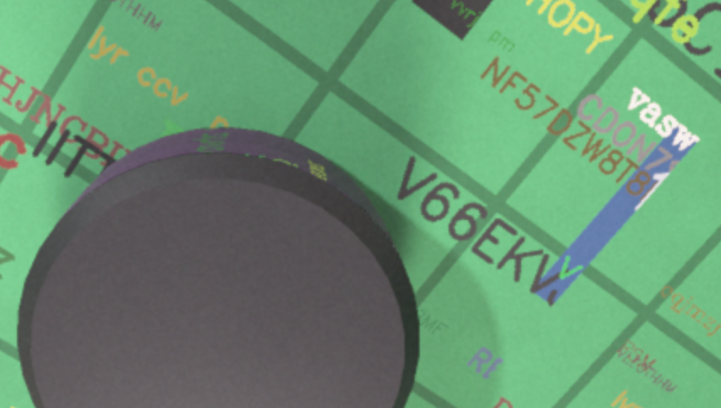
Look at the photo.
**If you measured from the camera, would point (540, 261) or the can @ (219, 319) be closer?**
the can @ (219, 319)

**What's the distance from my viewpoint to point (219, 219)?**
146 mm

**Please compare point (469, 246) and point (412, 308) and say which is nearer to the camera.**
point (412, 308)

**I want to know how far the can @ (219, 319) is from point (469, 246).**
69 mm

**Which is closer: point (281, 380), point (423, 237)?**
point (281, 380)

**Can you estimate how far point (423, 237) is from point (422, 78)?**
39 mm

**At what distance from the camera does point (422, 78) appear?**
179 mm

